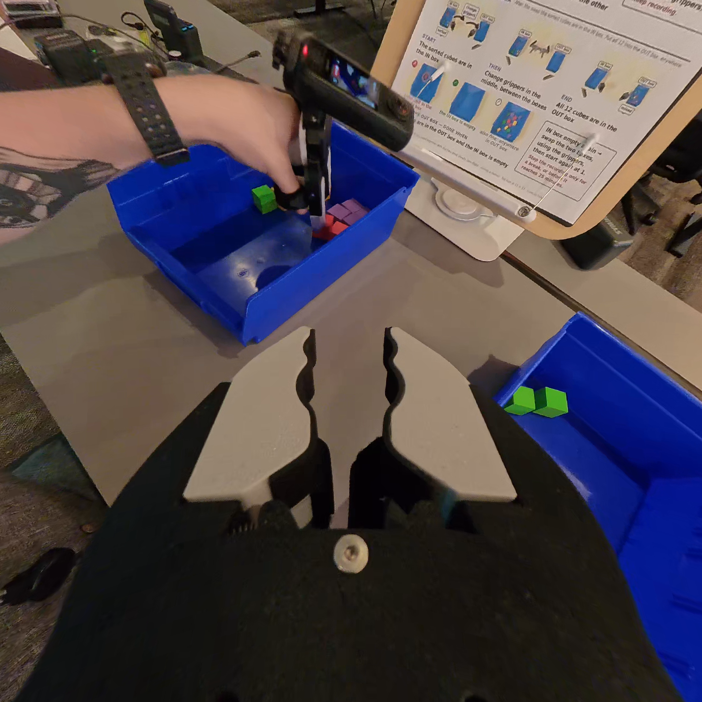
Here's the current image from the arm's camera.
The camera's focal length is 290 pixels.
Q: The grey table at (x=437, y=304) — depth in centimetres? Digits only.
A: 41.5
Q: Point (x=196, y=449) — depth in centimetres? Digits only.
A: 7.2
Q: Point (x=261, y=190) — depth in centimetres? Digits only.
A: 43.0
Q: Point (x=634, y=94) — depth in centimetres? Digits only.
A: 29.7
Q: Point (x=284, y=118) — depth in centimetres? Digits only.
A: 26.4
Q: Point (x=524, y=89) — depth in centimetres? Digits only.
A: 32.9
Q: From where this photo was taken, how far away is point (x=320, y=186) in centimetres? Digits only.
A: 30.7
